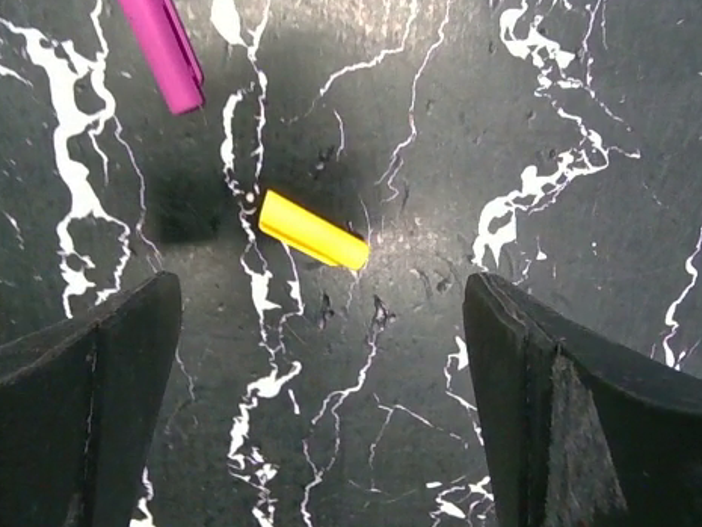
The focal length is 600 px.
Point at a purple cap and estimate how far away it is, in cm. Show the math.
Position in the image: (147, 2)
Opposite edges: (144, 52), (185, 33)
Size in pixels = √((185 − 144)² + (52 − 33)²) = 45 px
Actual size ≈ 1.4 cm
Distance = focal length × actual size / size in pixels = 600 × 1.4 / 45 = 18.7 cm
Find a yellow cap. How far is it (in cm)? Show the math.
Position in the image: (295, 225)
Opposite edges: (261, 207), (363, 263)
Size in pixels = √((363 − 261)² + (263 − 207)²) = 116 px
Actual size ≈ 4.1 cm
Distance = focal length × actual size / size in pixels = 600 × 4.1 / 116 = 21.2 cm
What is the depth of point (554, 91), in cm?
21.6
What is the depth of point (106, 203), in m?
0.204
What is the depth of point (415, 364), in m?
0.237
